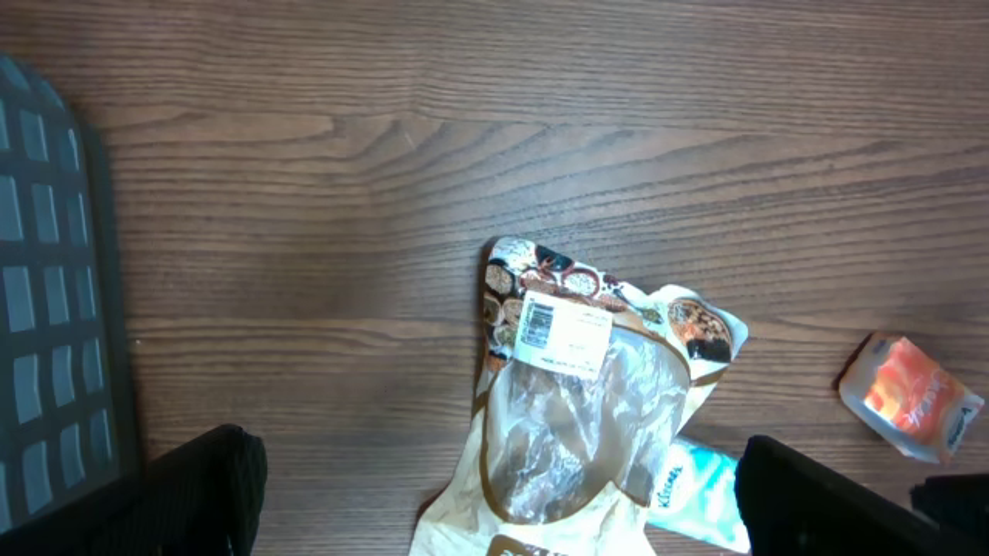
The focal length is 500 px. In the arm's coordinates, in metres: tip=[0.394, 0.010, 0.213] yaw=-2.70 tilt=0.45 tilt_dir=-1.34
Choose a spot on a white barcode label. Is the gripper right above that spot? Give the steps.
White barcode label: pixel (564, 326)
Where the gripper would land: (459, 328)
Offset right in the picture ≈ 0.055 m
Offset up in the picture ≈ 0.007 m
Picture right, in the arm's axes = (cos(yaw), sin(yaw)) = (cos(-2.70), sin(-2.70)) = (-0.904, -0.427)
Picture up, in the arm's axes = (-sin(yaw), cos(yaw)) = (0.427, -0.904)
Move = offset right * picture right + offset up * picture up = 0.055 * (-0.904, -0.427) + 0.007 * (0.427, -0.904) = (-0.047, -0.030) m
Target = tip + move = (0.394, 0.010) + (-0.047, -0.030) = (0.347, -0.020) m
Length of the move = sqrt((-0.047)^2 + (-0.030)^2) = 0.056 m
Lined up (within 0.02 m)? 0.056 >= 0.02, so no
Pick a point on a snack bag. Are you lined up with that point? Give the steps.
Snack bag: pixel (904, 396)
Where the gripper would land: (459, 328)
Offset right in the picture ≈ 0.277 m
Offset up in the picture ≈ -0.038 m
Picture right, in the arm's axes = (cos(yaw), sin(yaw)) = (cos(-2.70), sin(-2.70)) = (-0.904, -0.427)
Picture up, in the arm's axes = (-sin(yaw), cos(yaw)) = (0.427, -0.904)
Move = offset right * picture right + offset up * picture up = 0.277 * (-0.904, -0.427) + (-0.038) * (0.427, -0.904) = (-0.267, -0.084) m
Target = tip + move = (0.394, 0.010) + (-0.267, -0.084) = (0.127, -0.074) m
Length of the move = sqrt((-0.267)^2 + (-0.084)^2) = 0.280 m
Lined up (within 0.02 m)? 0.280 >= 0.02, so no
